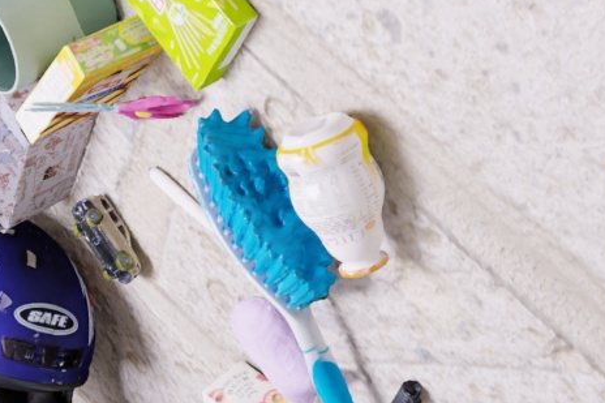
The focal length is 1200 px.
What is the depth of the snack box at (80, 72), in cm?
96.3
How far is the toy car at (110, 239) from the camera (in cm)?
112.8
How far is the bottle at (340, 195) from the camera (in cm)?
80.9
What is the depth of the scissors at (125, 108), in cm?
93.7
